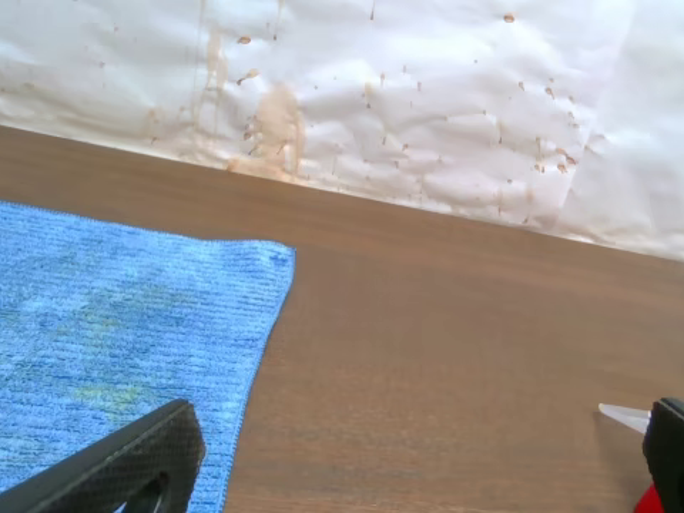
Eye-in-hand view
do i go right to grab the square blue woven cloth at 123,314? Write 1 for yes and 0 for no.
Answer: 0
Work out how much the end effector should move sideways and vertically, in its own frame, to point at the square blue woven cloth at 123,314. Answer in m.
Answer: Left by 0.226 m, down by 0.113 m.
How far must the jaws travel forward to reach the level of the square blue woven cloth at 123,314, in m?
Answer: About 0.199 m.
